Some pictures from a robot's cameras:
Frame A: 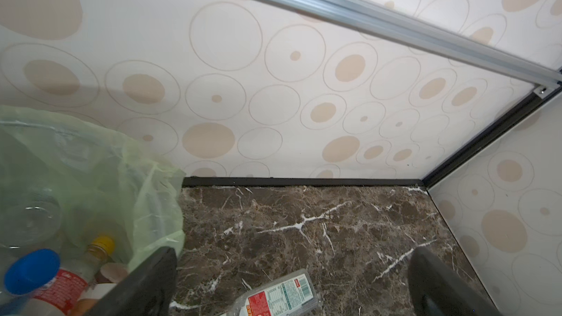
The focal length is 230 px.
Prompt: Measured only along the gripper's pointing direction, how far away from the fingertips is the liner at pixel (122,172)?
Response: The liner at pixel (122,172) is 108 millimeters ahead.

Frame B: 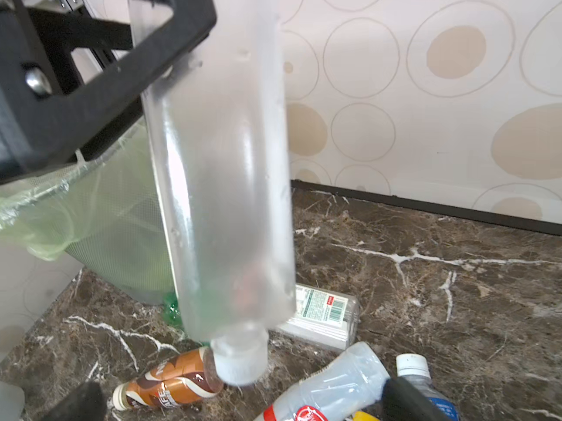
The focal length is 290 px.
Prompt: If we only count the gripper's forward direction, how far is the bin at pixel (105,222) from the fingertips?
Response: That'd be 266 millimeters.

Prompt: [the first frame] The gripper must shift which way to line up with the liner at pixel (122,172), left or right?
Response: I'm going with left.

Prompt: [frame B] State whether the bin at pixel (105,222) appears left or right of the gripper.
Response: Left, as far as I can tell.

